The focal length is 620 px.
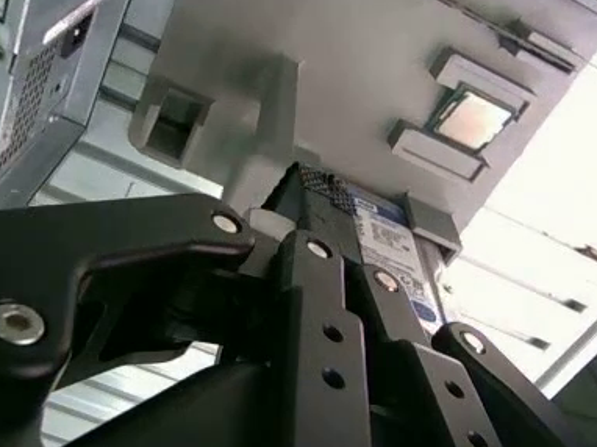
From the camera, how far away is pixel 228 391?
0.086 metres

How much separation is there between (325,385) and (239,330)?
0.110ft

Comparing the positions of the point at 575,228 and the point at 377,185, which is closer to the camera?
the point at 377,185

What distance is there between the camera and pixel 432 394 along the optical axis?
94 mm

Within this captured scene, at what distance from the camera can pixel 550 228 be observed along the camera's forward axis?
0.414 meters

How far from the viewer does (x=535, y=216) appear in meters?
0.409

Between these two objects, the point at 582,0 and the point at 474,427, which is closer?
the point at 474,427

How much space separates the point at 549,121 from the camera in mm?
375

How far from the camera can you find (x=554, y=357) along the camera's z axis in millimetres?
471

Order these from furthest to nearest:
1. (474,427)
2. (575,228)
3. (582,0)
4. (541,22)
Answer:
(575,228), (541,22), (582,0), (474,427)

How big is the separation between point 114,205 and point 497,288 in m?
0.379

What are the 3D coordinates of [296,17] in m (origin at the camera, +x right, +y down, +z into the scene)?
(-0.002, -0.111, 0.337)

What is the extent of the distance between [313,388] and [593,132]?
35.3 cm

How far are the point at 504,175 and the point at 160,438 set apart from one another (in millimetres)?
348

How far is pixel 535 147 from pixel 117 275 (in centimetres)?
34.1

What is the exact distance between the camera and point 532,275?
43.3 centimetres

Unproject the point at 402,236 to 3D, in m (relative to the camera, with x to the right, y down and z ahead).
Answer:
(0.059, 0.008, 0.355)

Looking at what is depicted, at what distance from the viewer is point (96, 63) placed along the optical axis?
34.5 cm

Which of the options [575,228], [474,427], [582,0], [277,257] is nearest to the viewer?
[474,427]

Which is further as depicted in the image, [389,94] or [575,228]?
[575,228]

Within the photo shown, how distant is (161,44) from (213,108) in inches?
1.80

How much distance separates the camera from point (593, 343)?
0.461 m

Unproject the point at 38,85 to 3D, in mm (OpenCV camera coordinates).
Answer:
(-114, -60, 266)
